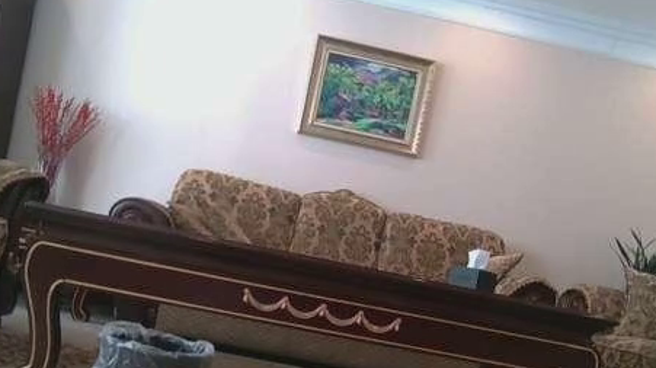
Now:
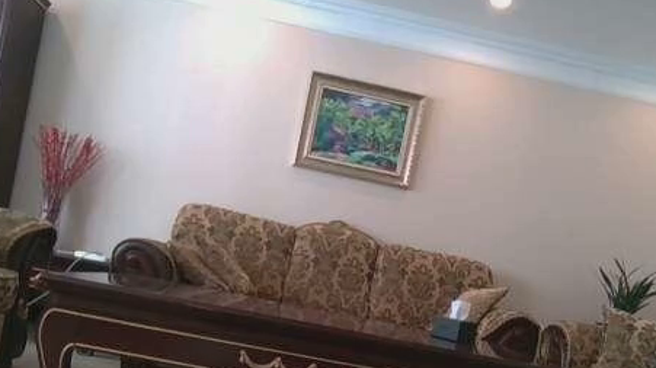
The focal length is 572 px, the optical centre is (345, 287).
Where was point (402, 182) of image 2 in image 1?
[410, 150]
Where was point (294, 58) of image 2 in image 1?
[299, 22]
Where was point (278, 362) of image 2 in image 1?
[285, 302]
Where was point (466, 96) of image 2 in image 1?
[477, 62]
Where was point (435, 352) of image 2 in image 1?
[456, 292]
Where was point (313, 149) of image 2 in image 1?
[318, 115]
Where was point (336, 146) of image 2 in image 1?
[342, 112]
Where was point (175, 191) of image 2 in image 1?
[175, 159]
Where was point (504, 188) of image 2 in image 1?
[515, 157]
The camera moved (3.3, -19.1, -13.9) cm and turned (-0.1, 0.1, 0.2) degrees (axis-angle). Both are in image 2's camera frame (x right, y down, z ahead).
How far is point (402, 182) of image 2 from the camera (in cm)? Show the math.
In image 1: (410, 150)
Lens distortion: small
Without the rotation = (410, 150) rotated by (0.1, -0.1, -0.2) degrees = (409, 149)
Parallax in y = 149 - 182 = -33 px
Pixels from centre = 149 - 287 = -138 px
Depth = (focal length × move down - pixels from centre × move ahead) / parallax = (572 × (-19.1) - (-138) × (-13.9)) / (-33) = (-10925.2 - 1918.2) / (-33) = -12843.4 / (-33) = 389.2 cm
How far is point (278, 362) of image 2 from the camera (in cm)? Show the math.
In image 1: (285, 302)
Lens distortion: small
Without the rotation = (285, 302) rotated by (0.1, -0.1, -0.2) degrees = (284, 301)
Parallax in y = 301 - 362 = -61 px
Pixels from centre = 301 - 287 = 14 px
Depth = (focal length × move down - pixels from centre × move ahead) / parallax = (572 × (-19.1) - 14 × (-13.9)) / (-61) = (-10925.2 - (-194.6)) / (-61) = -10730.6 / (-61) = 175.9 cm
